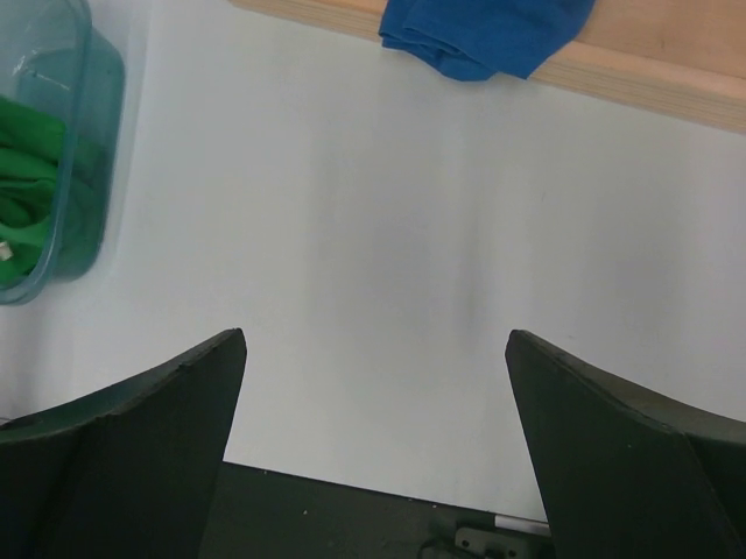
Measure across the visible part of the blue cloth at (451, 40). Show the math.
True span ≈ 15.9 cm
Edges: (384, 40), (570, 40)
Span in the image = 570 − 384 = 186 px
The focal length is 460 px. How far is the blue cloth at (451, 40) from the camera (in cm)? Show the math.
Distance = focal length × true span ÷ span in the image = 460 × 15.9 ÷ 186 = 39.3 cm
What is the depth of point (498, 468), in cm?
41.0
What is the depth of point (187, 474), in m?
0.105
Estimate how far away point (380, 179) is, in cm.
46.0
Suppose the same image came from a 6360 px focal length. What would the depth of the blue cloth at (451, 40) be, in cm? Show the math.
Distance = focal length × true span ÷ span in the image = 6360 × 15.9 ÷ 186 = 543.7 cm
